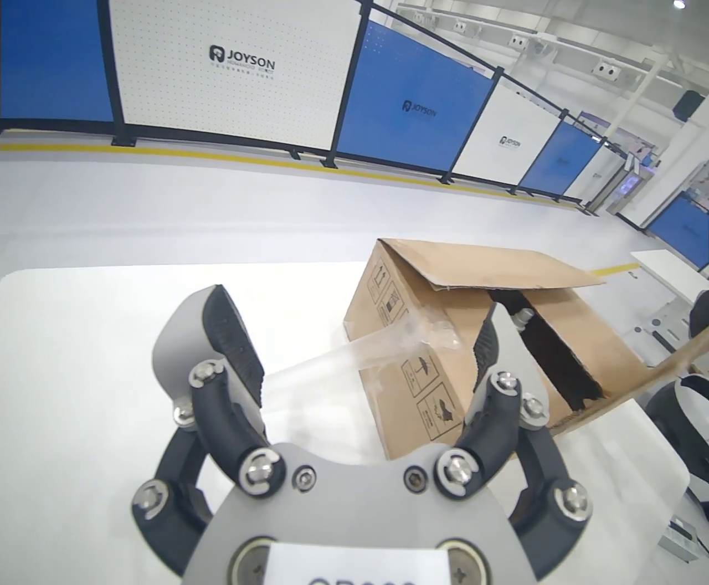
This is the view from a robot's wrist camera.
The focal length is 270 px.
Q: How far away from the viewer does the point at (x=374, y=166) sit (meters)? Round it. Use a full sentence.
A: The point at (x=374, y=166) sits 2.70 m from the camera.
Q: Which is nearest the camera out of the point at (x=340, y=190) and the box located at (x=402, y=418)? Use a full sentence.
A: Comparing how far the point at (x=340, y=190) and the box located at (x=402, y=418) are from the camera, the nearer is the box located at (x=402, y=418).
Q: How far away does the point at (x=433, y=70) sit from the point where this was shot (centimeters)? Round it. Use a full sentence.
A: From where the picture was taken, the point at (x=433, y=70) is about 212 cm away.
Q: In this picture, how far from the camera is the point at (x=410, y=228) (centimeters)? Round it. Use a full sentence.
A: The point at (x=410, y=228) is at a depth of 208 cm.
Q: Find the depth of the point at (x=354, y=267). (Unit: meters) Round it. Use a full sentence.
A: Measured from the camera, the point at (x=354, y=267) is 0.52 m away.
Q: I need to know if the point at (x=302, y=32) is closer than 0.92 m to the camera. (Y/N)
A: N
